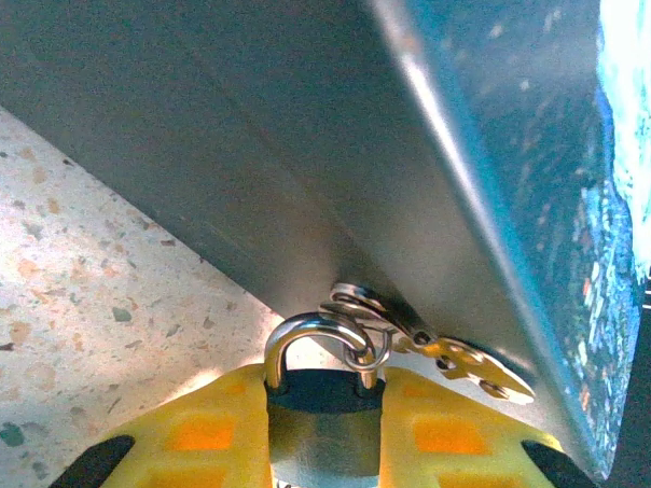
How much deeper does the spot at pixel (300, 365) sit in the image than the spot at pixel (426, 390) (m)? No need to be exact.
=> 0.05 metres.
